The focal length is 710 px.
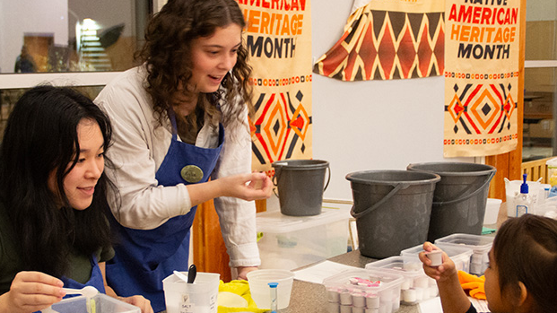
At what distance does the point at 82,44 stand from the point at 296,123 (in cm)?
119

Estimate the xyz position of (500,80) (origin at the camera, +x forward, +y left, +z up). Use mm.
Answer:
(5403, -1692, 580)

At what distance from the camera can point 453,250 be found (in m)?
2.25

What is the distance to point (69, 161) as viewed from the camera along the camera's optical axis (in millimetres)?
1564

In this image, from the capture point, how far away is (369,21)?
4.10 m

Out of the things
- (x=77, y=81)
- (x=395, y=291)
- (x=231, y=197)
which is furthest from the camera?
(x=77, y=81)

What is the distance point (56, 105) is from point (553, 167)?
2768 mm

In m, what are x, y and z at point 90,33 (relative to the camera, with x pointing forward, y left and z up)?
(3.04, 0.81, 0.53)

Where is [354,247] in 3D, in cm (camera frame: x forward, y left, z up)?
(340, -37, -44)

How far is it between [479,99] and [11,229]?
4.23m

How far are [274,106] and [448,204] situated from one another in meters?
1.26

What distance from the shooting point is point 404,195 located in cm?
235

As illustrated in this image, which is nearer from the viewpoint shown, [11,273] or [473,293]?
[11,273]

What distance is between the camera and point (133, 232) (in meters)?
2.18

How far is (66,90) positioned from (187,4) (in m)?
0.54

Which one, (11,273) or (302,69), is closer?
(11,273)

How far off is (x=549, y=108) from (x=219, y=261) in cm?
427

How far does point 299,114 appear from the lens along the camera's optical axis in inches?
146

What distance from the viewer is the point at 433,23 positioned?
15.1 feet

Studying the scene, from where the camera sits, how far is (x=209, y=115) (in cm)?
224

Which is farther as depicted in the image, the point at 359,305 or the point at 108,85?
the point at 108,85

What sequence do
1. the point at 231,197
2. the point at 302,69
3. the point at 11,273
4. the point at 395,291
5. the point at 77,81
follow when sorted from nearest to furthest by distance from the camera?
the point at 11,273 → the point at 395,291 → the point at 231,197 → the point at 77,81 → the point at 302,69

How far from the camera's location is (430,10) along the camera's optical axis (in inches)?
180
